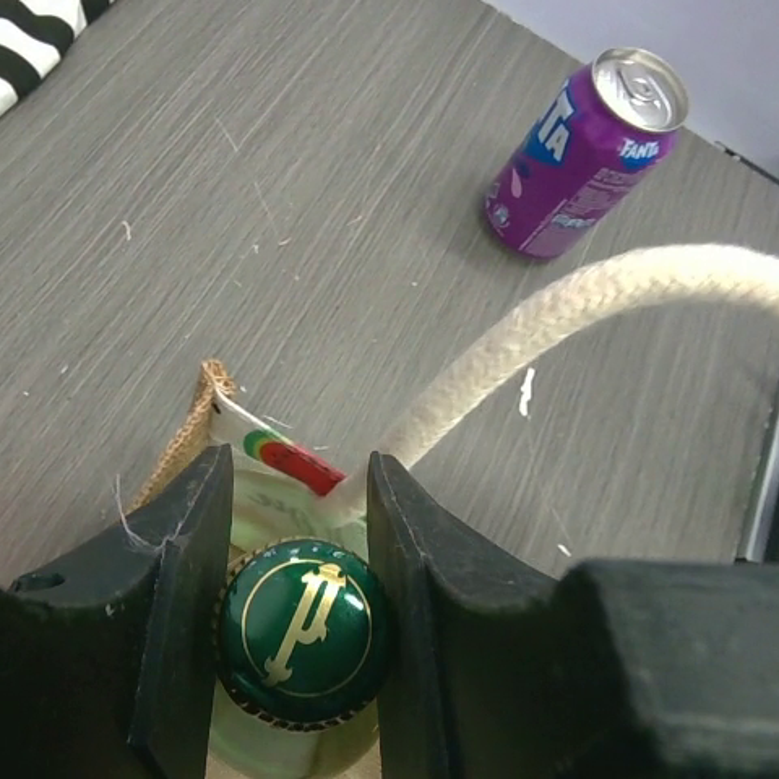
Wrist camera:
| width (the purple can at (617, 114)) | 60 mm |
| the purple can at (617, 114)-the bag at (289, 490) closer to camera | the bag |
